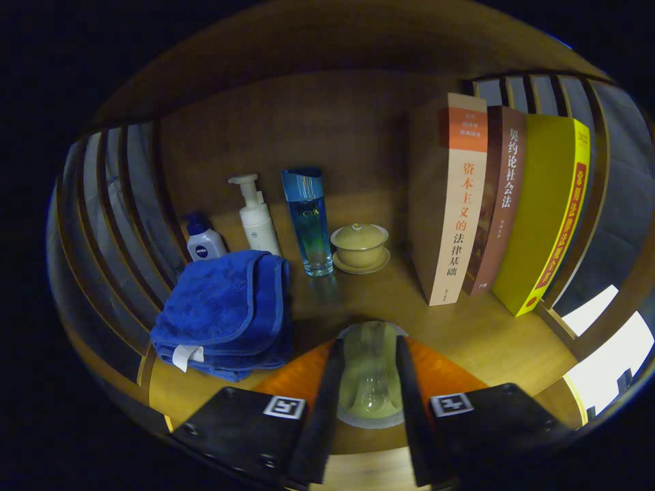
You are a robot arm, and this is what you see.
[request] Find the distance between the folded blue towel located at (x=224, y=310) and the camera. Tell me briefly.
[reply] Estimated at 19.8 cm.
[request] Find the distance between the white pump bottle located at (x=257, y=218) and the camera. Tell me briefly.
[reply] Estimated at 31.1 cm.
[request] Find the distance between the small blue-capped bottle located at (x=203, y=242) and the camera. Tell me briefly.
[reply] Estimated at 32.2 cm.
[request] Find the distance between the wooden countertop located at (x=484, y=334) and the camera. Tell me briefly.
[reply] Estimated at 18.7 cm.
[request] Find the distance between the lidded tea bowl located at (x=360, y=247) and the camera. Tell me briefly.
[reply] Estimated at 29.1 cm.
